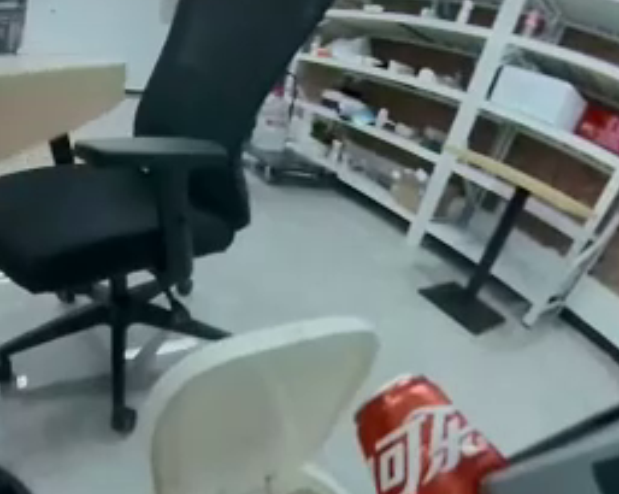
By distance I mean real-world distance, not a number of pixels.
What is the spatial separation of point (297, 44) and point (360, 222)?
5.945 ft

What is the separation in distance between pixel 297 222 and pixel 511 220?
3.741 ft

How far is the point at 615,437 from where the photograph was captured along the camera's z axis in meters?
0.100

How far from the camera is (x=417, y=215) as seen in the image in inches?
91.49

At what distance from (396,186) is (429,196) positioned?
327 millimetres

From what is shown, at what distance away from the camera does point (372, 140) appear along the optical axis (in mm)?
3297

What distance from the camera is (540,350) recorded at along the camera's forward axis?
159.5 cm

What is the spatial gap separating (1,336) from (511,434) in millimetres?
1636

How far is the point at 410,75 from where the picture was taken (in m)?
2.441

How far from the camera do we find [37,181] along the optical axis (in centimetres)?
74.0

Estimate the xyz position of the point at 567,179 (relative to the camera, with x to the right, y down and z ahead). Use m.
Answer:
(1.676, -0.551, 2.197)

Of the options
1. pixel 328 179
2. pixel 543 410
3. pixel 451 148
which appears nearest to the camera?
pixel 543 410

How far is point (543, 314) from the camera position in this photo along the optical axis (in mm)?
2022

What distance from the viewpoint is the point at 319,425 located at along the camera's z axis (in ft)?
0.915

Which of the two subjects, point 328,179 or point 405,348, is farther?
point 328,179

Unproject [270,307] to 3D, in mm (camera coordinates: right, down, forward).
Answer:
(-140, 211, 1300)

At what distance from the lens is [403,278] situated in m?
1.847

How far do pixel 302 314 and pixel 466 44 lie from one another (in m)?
2.323

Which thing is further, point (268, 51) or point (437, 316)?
point (437, 316)

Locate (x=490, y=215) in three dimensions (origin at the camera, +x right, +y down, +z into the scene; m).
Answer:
(1.270, -0.276, 2.507)

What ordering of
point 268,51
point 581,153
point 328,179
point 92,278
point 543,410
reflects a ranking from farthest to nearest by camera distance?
1. point 328,179
2. point 581,153
3. point 543,410
4. point 268,51
5. point 92,278

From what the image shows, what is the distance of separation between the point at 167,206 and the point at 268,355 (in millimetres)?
460
